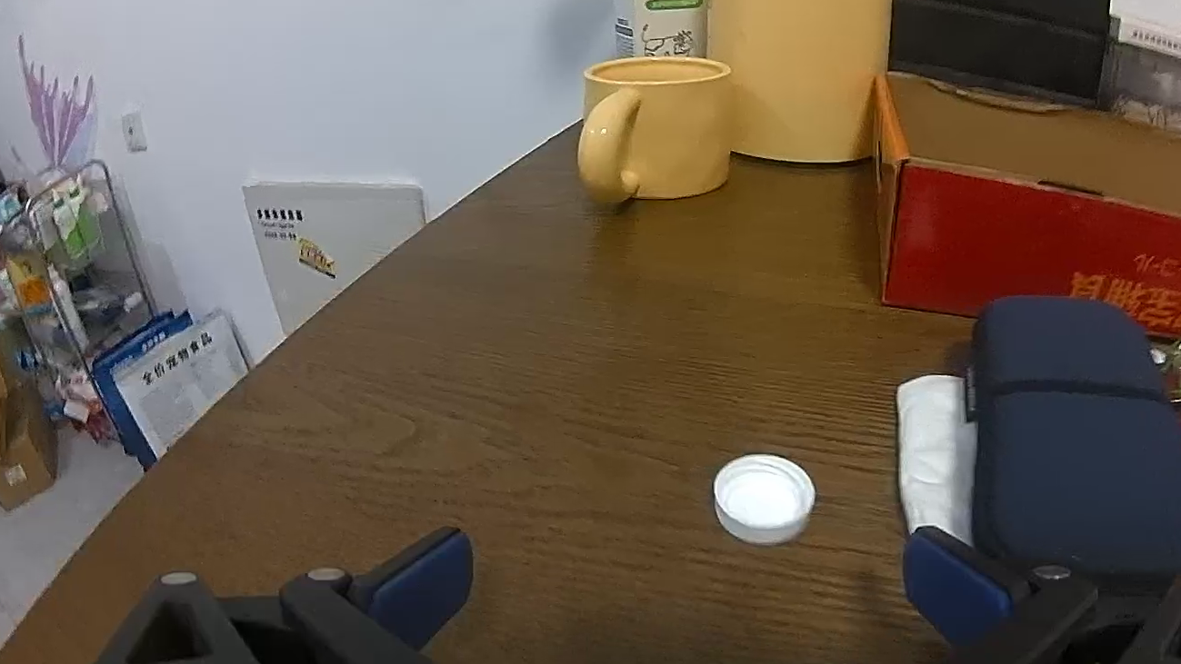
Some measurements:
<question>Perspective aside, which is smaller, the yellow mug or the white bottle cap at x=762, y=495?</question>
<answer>white bottle cap</answer>
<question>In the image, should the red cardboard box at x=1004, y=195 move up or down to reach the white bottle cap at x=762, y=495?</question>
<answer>down</answer>
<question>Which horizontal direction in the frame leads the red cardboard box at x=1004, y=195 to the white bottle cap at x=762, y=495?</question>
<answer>left</answer>
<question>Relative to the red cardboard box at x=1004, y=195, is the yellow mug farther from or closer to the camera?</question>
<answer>farther</answer>
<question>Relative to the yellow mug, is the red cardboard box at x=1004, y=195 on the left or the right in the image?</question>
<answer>right</answer>
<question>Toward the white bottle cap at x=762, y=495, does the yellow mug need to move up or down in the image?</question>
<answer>down</answer>
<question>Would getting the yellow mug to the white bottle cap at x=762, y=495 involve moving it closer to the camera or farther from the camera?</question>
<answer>closer</answer>
